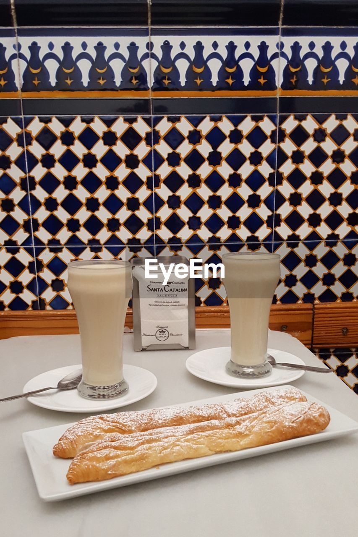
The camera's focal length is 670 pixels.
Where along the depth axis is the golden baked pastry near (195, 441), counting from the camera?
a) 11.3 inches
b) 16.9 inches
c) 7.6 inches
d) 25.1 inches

d

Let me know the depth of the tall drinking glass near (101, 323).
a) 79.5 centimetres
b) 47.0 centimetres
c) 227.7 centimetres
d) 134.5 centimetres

a

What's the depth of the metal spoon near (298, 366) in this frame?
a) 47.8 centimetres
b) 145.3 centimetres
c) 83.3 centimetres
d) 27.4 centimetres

c

